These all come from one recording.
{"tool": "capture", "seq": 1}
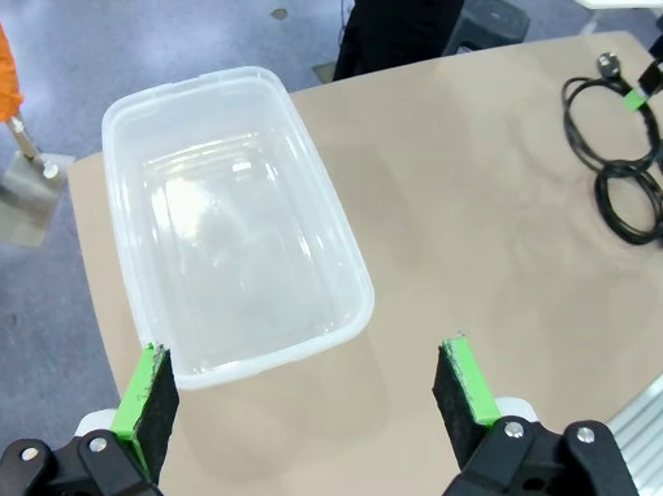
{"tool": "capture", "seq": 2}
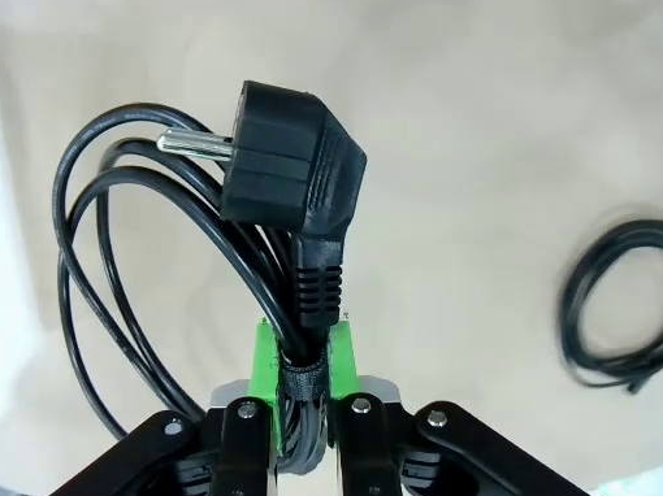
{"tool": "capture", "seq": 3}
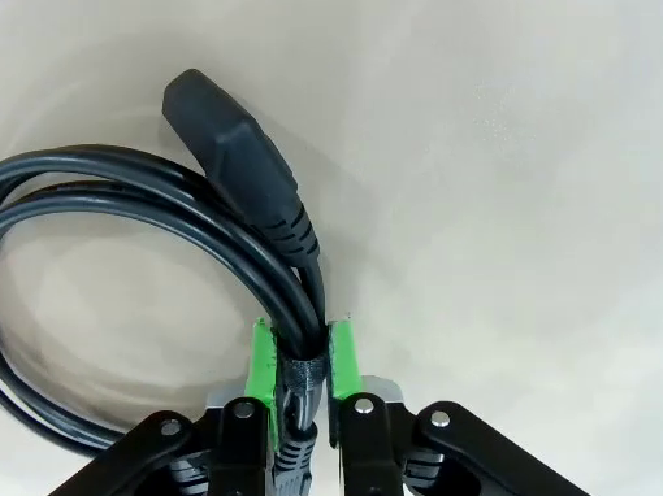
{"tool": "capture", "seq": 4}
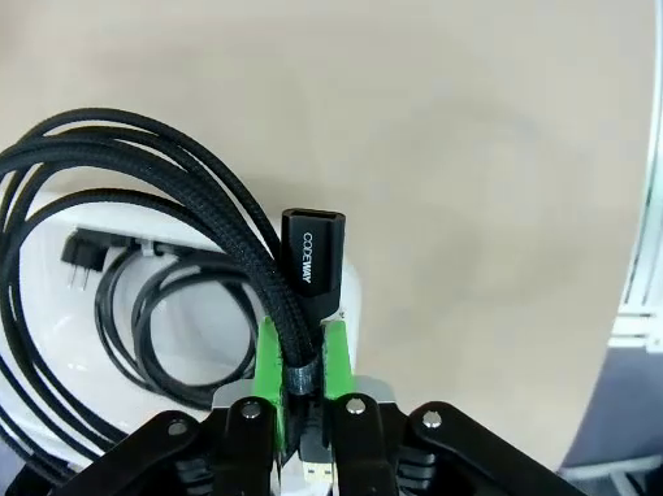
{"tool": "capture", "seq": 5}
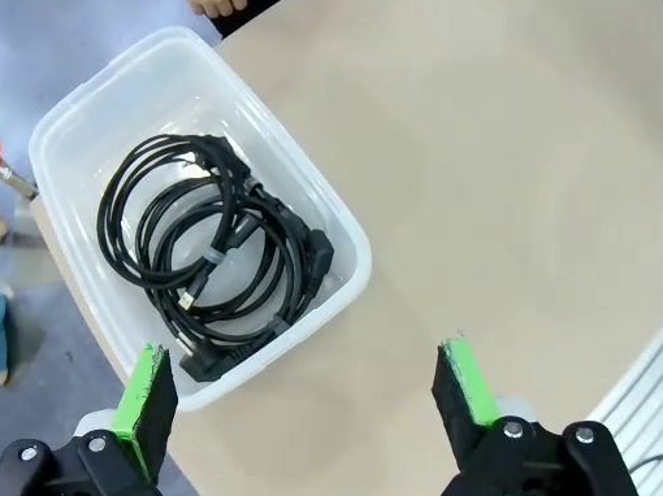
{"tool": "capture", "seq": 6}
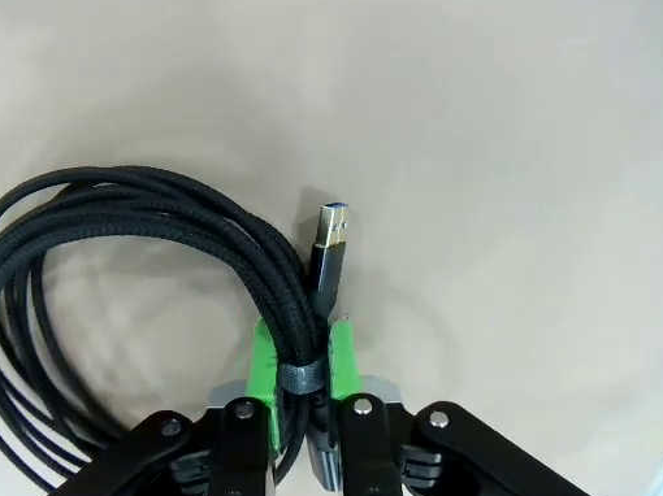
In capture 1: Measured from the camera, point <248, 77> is 0.514 meters away.
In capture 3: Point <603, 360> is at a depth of 0.189 meters.
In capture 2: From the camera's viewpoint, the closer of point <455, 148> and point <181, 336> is point <455, 148>.
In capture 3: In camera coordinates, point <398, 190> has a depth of 0.146 meters.
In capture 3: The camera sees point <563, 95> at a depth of 0.136 meters.
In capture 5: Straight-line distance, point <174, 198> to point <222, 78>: 0.133 meters.
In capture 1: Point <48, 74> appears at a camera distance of 1.738 meters.
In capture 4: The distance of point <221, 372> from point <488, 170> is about 0.278 meters.
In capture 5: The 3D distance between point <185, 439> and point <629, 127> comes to 0.594 meters.
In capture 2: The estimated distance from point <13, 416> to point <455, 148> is 0.514 meters.
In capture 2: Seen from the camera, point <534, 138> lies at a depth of 0.306 meters.
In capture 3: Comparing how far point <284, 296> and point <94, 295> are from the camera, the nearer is point <284, 296>.
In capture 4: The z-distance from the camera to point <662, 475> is 1.308 meters.
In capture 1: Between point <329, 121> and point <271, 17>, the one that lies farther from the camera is point <271, 17>.
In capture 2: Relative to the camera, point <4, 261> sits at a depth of 0.342 meters.
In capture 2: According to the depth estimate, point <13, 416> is 0.414 meters from the camera.
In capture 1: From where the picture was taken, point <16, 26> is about 1.860 meters away.
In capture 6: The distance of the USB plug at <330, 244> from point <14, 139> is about 0.115 meters.
